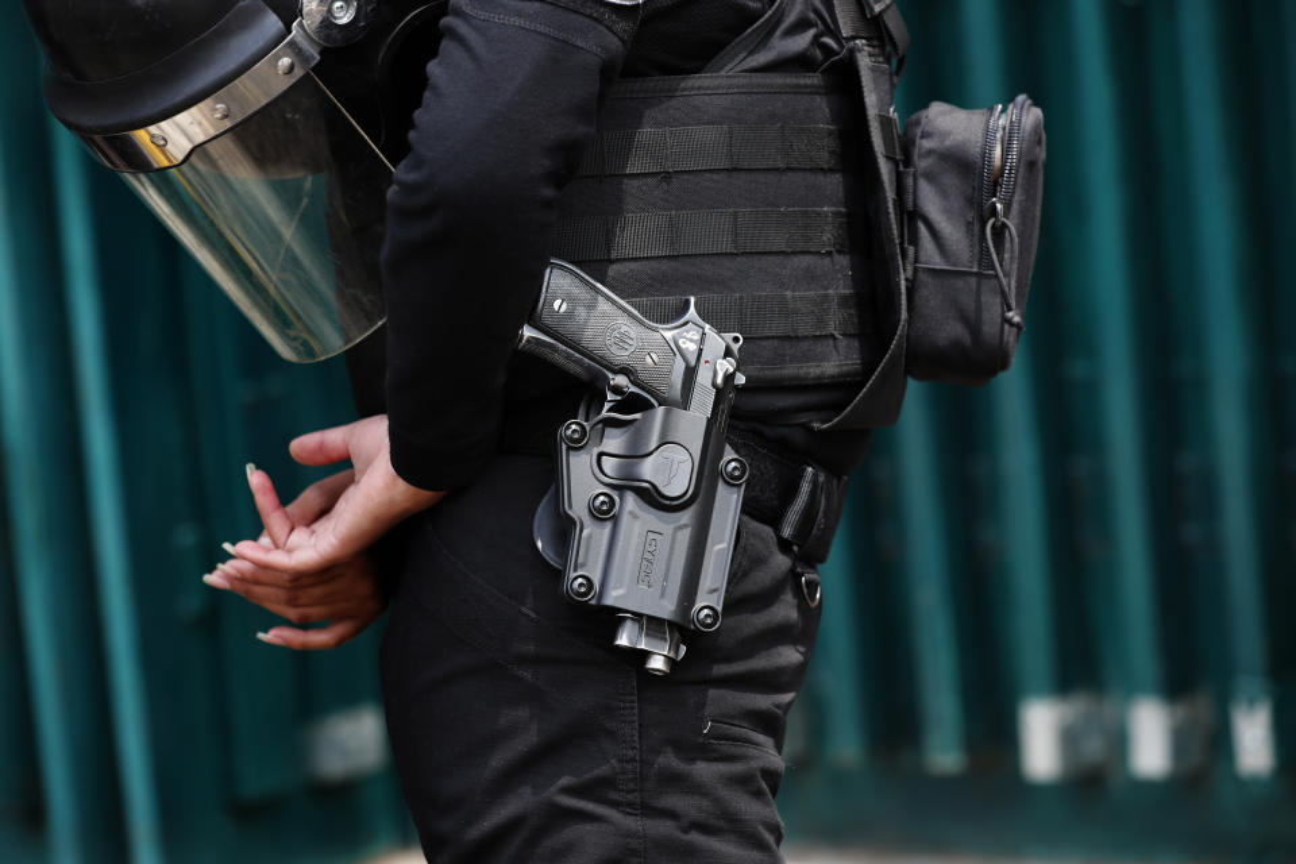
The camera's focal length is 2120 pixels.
Input: Please, the length of the black utility pouch at (969, 235)? I need it in feet. Number only.
Output: 0.6
